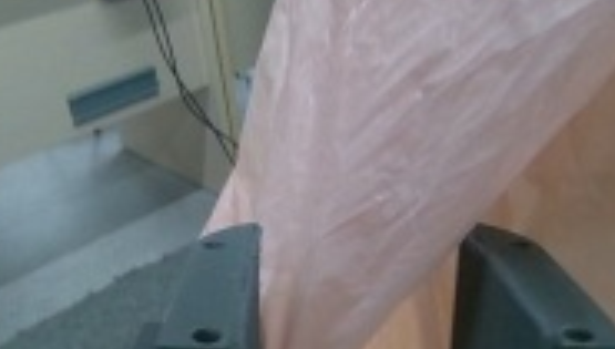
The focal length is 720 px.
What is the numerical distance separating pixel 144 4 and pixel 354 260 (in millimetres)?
1498

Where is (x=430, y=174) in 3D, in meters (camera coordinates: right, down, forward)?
(0.016, 0.000, 0.096)

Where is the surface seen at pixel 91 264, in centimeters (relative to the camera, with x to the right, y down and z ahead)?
(-49.8, 20.7, 163.2)

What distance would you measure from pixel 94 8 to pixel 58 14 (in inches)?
3.06

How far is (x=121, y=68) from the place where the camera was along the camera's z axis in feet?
4.996

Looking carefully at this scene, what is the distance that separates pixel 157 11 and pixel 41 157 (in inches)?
34.11

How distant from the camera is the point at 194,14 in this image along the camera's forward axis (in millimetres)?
1604

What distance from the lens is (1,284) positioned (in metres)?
1.597

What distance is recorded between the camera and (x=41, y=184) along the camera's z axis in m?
2.031

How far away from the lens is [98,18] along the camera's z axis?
145.0cm

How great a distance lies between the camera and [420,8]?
0.100m

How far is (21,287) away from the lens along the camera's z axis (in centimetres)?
157.3

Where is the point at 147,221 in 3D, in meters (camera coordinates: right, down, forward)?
(-0.399, 0.118, 1.786)

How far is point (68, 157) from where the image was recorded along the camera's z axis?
2166 mm

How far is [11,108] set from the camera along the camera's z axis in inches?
54.45

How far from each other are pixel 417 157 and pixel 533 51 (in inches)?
0.76
